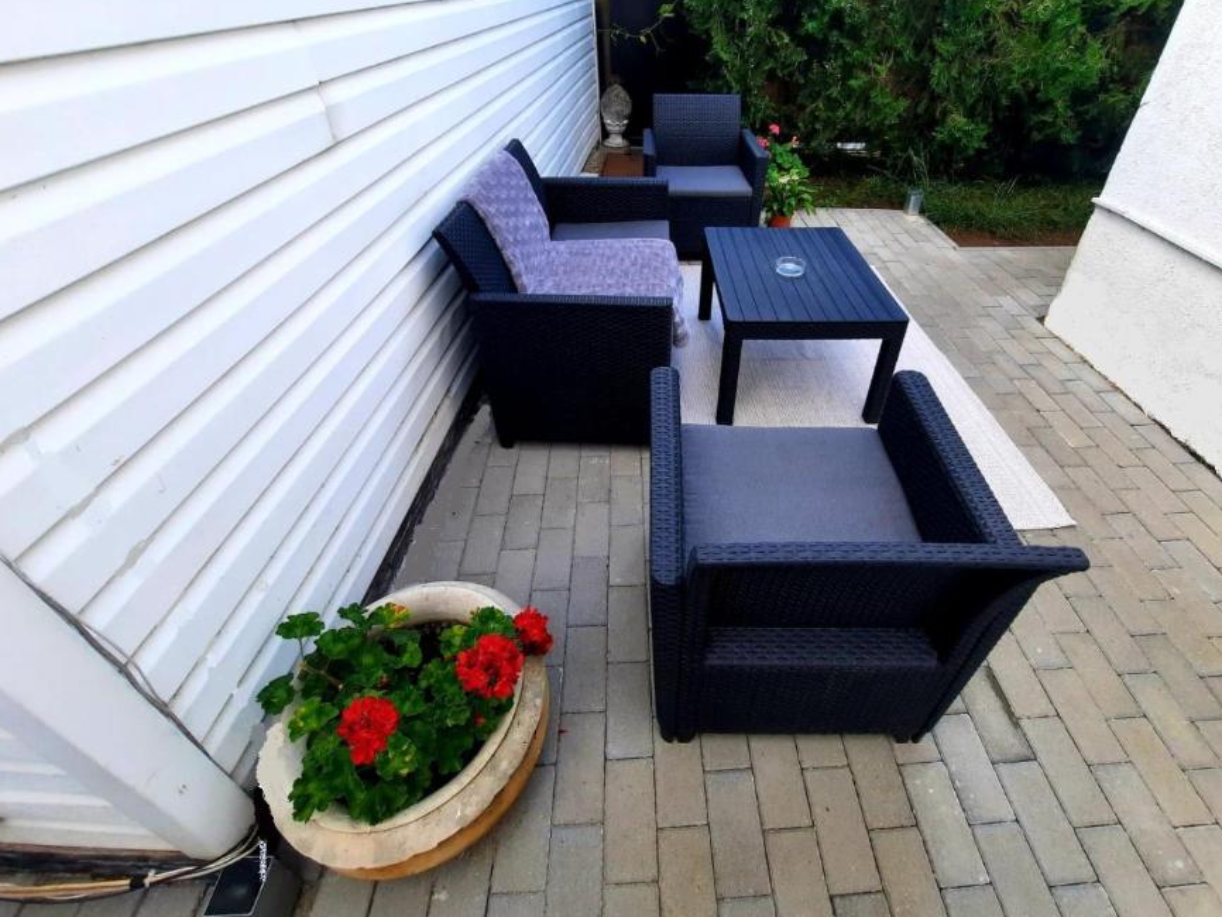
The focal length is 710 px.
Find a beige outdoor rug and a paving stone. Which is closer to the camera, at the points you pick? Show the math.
Beige outdoor rug: at (844, 397), depth ≈ 190.3 cm
Paving stone: at (735, 835), depth ≈ 103.2 cm
Comparison: 103.2 < 190.3
Answer: paving stone
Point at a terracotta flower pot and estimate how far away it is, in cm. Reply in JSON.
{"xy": [443, 804], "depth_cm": 89.3}
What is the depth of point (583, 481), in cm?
158.8
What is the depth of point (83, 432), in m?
0.721
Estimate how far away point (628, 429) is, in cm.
162.7
